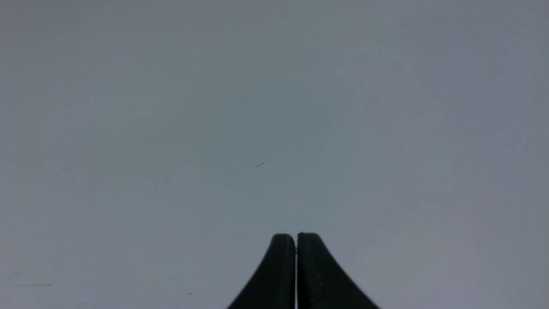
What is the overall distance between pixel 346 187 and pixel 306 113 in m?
0.176

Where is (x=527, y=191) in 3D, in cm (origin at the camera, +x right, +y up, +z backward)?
(48.5, -5.9, -77.5)

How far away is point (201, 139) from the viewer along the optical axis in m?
0.822

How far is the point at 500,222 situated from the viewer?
77.7 cm

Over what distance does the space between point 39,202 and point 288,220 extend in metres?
0.543

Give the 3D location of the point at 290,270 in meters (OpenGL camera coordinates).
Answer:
(0.002, -0.026, -0.092)

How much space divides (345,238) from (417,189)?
6.90 inches

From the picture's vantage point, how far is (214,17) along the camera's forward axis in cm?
81.7

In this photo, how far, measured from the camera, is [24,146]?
0.847m

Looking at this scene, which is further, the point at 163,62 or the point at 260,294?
the point at 163,62

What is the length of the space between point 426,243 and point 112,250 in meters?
0.658

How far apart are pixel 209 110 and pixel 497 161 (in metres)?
0.593

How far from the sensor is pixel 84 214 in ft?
2.766

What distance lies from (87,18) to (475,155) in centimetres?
85.6

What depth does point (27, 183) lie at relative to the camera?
2.787 feet

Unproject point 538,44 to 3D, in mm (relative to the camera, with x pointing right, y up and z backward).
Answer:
(509, 234, -777)

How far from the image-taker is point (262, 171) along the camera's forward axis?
81.4 cm

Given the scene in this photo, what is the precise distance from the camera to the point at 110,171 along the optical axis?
0.837 m

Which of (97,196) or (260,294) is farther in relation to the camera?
(97,196)

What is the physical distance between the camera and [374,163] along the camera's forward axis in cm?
79.5
